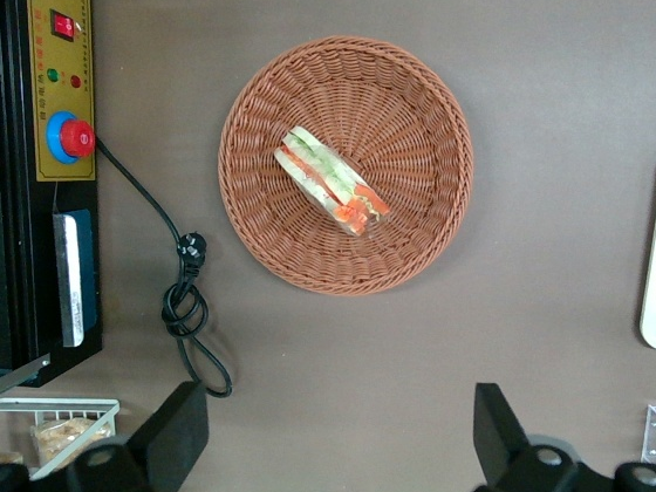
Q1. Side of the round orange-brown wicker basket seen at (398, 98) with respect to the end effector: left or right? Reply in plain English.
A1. In this image, the round orange-brown wicker basket seen at (398, 98) sits on the gripper's right.

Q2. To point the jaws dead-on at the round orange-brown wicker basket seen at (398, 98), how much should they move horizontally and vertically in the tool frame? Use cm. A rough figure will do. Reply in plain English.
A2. The in-plane displacement from the gripper axis to the round orange-brown wicker basket seen at (398, 98) amounts to 4 centimeters right and 16 centimeters up.

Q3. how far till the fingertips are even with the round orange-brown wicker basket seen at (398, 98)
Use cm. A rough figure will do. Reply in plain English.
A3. The axial distance from the jaws to the round orange-brown wicker basket seen at (398, 98) is 41 centimeters.

